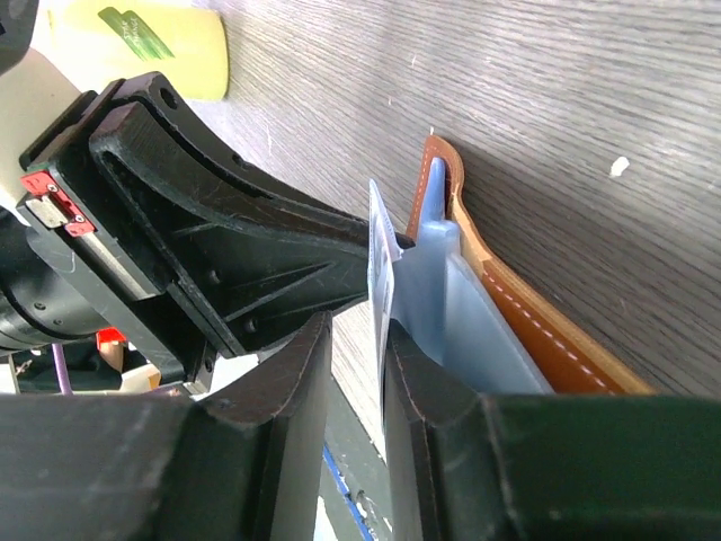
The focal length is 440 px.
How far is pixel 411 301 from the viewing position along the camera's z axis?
152 millimetres

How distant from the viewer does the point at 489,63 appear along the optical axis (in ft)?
0.491

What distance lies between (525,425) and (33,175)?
0.416ft

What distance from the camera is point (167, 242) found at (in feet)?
0.457

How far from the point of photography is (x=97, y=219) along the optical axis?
0.387ft

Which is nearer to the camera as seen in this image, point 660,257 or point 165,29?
point 660,257

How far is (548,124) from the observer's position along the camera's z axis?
13.3 cm

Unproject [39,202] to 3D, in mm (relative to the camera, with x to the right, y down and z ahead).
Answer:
(-83, -17, 113)

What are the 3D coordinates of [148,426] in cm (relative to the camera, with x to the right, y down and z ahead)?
(-1.6, 1.2, 3.3)

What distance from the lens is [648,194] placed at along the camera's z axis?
11.1 cm

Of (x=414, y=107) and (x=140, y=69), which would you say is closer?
(x=414, y=107)

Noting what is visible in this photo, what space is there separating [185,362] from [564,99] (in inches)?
6.01

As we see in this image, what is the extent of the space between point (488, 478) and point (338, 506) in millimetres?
304

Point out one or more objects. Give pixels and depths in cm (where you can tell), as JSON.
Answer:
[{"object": "brown panel", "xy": [530, 327], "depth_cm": 12.0}, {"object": "card", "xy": [381, 259]}]

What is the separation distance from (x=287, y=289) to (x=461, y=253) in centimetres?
6.6

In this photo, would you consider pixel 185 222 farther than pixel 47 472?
Yes

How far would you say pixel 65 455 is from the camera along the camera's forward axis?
3.2cm

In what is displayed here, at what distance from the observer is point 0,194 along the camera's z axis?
4.53 inches
